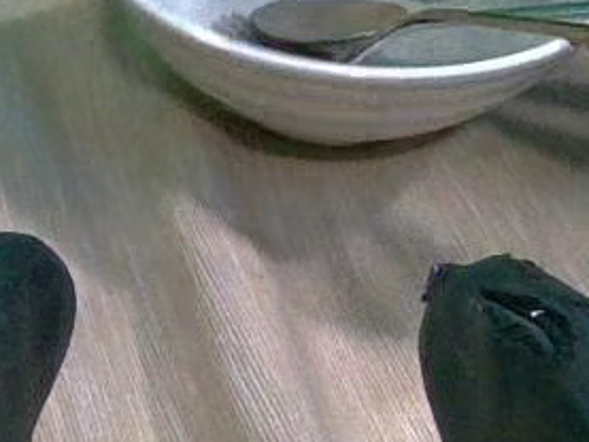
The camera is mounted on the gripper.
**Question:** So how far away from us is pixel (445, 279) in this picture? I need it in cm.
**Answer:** 9.8 centimetres

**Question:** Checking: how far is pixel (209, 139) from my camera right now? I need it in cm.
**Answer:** 28.3 centimetres

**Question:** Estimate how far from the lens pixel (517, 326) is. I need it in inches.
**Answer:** 3.3 inches

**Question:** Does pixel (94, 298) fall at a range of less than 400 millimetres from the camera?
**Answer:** Yes

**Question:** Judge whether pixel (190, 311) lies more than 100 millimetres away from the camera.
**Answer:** Yes

